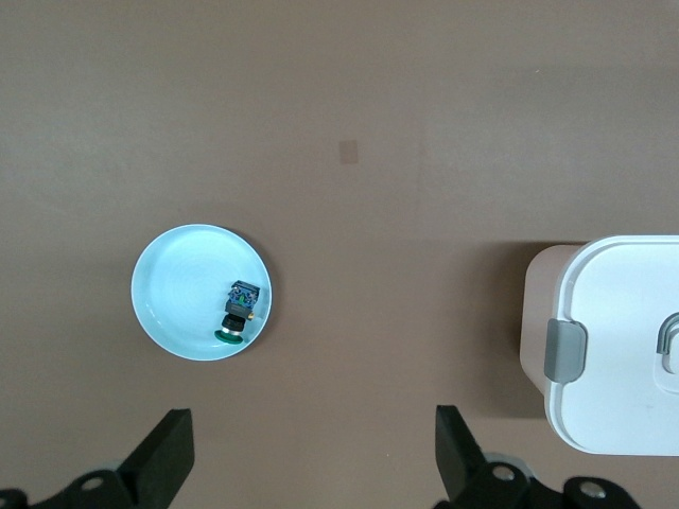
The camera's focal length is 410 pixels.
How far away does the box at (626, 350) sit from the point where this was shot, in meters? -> ~0.413 m
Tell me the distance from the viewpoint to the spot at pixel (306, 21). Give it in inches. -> ~20.3 in
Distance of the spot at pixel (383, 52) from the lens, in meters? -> ~0.521 m
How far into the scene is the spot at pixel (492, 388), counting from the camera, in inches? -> ~23.0 in
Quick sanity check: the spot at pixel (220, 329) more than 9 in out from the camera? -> yep
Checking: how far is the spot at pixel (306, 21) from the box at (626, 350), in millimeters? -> ~525 mm
